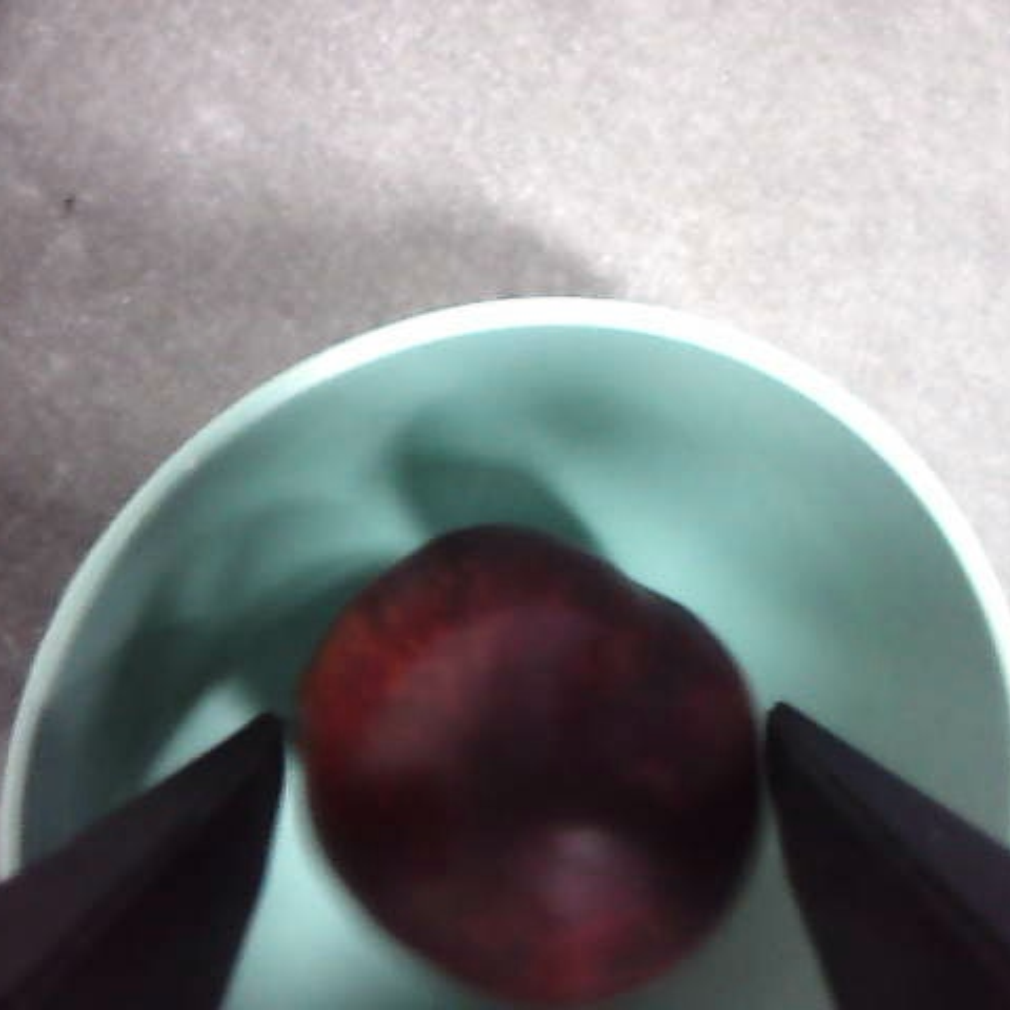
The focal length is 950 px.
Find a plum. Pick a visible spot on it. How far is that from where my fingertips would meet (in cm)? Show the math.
Where the fingertips would meet: pixel (536, 735), depth ~ 12.3 cm
Plum: pixel (533, 792), depth ~ 9.5 cm
Ahead = object depth - fingertip depth = 9.5 - 12.3 = -2.8 cm
Right of the fingertips ~ -0.1 cm
Down from the fingertips ~ -0.1 cm
Distance = sqrt(ahead**2 + right**2 + down**2) = sqrt((-2.8)**2 + (-0.1)**2 + (-0.1)**2) = 2.8 cm
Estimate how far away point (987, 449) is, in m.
0.180
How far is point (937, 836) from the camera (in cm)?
8.7
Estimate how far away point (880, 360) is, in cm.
17.6
